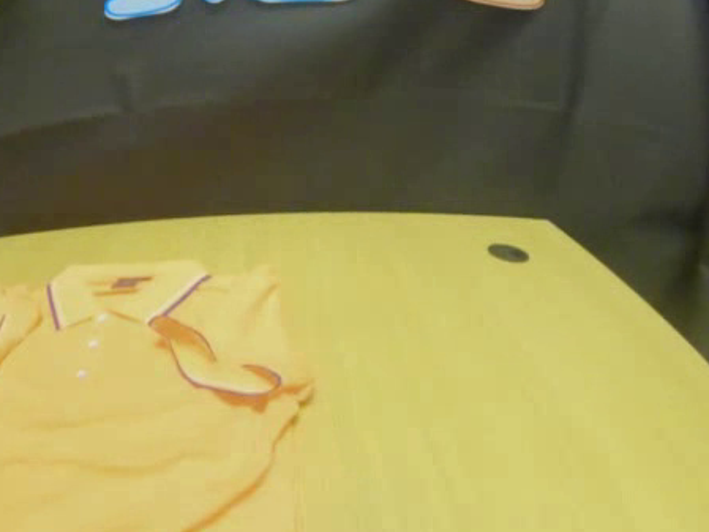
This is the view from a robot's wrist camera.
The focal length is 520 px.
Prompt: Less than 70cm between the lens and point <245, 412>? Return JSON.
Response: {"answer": true}

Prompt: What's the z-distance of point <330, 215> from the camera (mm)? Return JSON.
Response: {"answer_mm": 722}

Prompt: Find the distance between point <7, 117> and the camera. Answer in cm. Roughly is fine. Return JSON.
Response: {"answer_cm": 60}

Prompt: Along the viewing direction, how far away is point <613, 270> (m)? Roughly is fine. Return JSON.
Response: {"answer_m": 0.76}

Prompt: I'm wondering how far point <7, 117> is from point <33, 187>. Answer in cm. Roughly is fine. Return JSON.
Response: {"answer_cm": 14}

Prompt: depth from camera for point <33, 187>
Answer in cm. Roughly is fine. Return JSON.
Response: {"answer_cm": 65}

